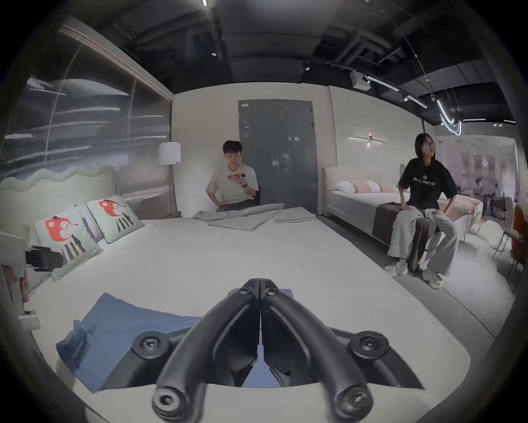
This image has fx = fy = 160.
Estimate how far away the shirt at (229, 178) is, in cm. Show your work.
Physical span ≈ 43.5 cm
Edges: (226, 164), (235, 202)
Span in pixels = √((235 − 226)² + (202 − 164)²) = 39 px
Depth = focal length × physical span ÷ span in pixels = 160 × 43.5 ÷ 39 = 178.5 cm
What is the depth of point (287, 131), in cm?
266.7
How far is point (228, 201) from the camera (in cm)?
167.1
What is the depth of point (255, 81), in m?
2.37
